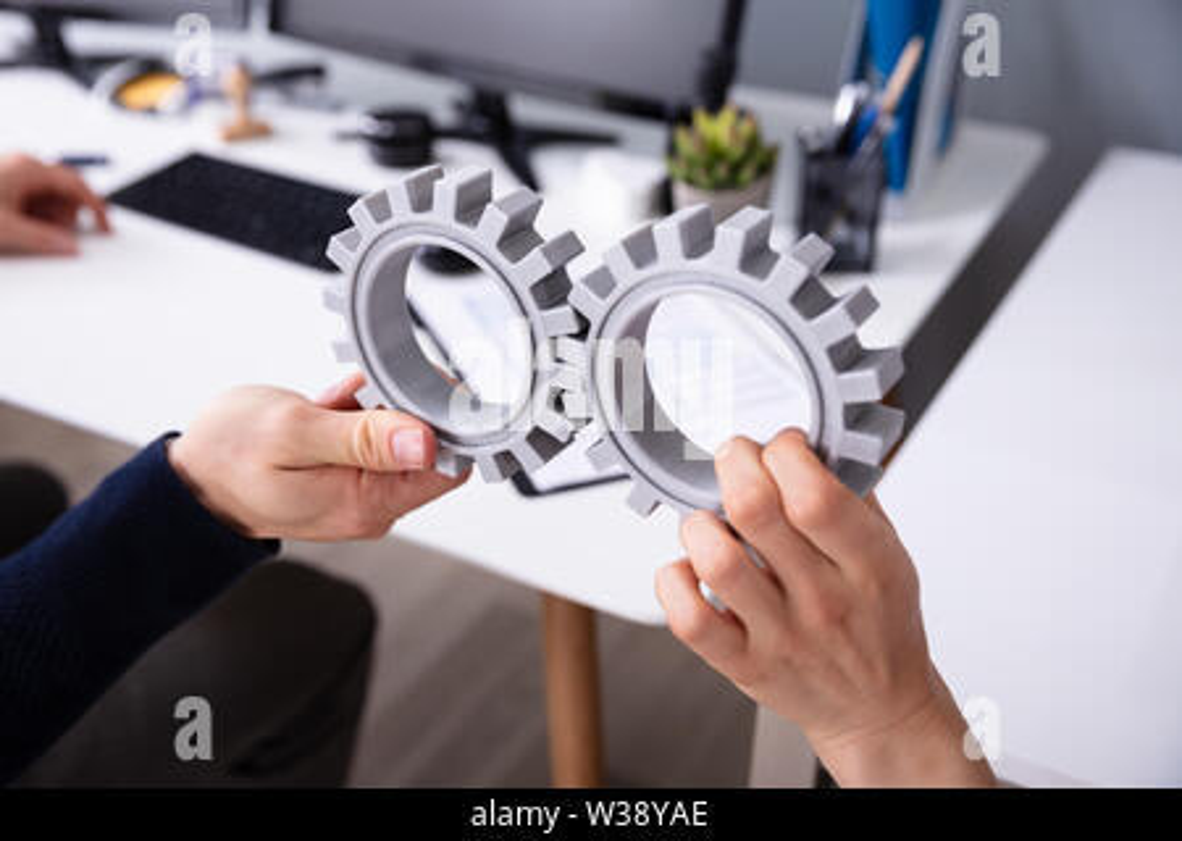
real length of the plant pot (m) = 0.08
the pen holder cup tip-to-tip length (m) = 0.11
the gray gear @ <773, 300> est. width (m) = 0.15
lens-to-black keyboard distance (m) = 1.48
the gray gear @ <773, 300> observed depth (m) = 0.85
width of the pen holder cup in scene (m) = 0.07
